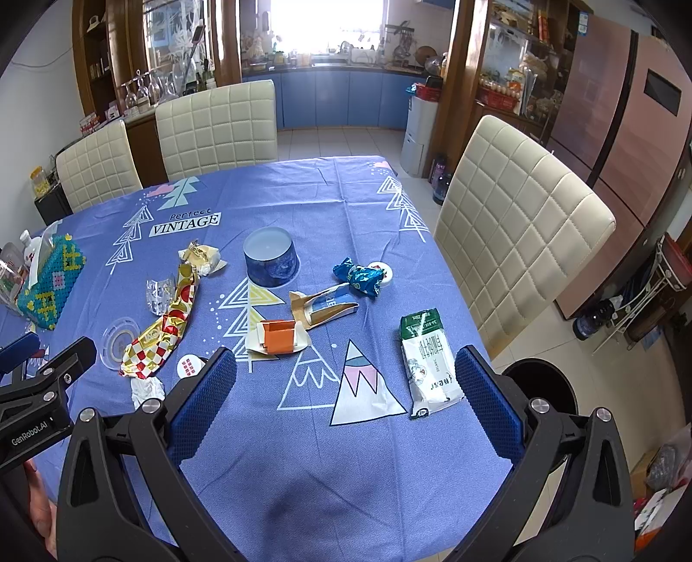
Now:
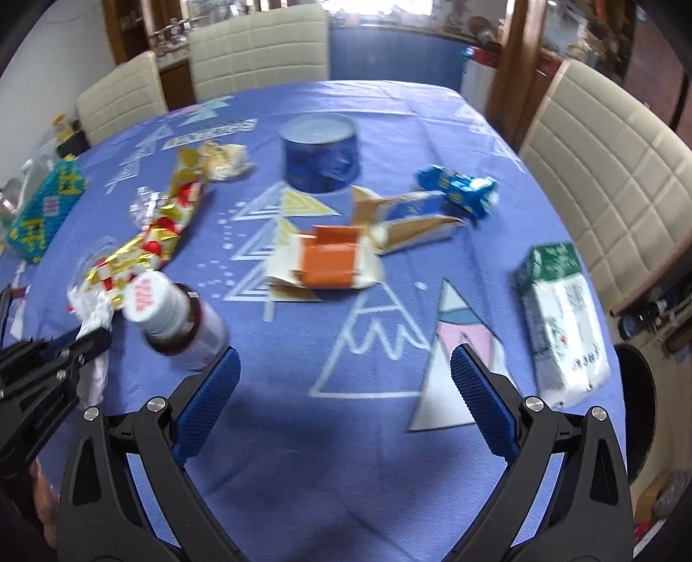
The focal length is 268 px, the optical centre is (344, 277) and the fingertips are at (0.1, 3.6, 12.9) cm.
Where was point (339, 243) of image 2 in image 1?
[284, 329]
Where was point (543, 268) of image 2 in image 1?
[407, 331]
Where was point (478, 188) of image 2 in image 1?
[371, 277]
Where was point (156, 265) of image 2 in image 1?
[174, 341]
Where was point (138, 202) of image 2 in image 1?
[148, 293]
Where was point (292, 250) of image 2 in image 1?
[258, 331]
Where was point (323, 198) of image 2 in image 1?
[274, 291]
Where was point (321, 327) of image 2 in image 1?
[280, 373]
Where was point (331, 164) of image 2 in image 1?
[277, 271]
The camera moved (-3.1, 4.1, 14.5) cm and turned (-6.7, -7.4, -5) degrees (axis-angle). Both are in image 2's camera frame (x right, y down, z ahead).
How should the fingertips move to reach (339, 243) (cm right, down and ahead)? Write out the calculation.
Same point in image 1: (284, 329)
Lens distortion: too large to triangulate
Estimated depth: about 16.4 cm
Right of the camera = (x - centre x) * depth / focal length = (339 - 344) * 16.4 / 268 = -0.3 cm
Down from the camera = (y - centre y) * depth / focal length = (243 - 277) * 16.4 / 268 = -2.1 cm
Offset = (right, down, depth) - fingertips = (-0.3, -2.1, 16.4) - (0.1, 3.6, 12.9) = (-0.4, -5.7, 3.5) cm
Between the fingers? no
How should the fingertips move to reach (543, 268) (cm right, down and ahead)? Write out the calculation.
Same point in image 1: (407, 331)
Lens distortion: too large to triangulate
Estimated depth: about 15.0 cm
Right of the camera: about 14.0 cm
Down from the camera: about -0.7 cm
Offset = (right, down, depth) - fingertips = (14.0, -0.7, 15.0) - (0.1, 3.6, 12.9) = (13.9, -4.3, 2.1) cm
Between the fingers? no
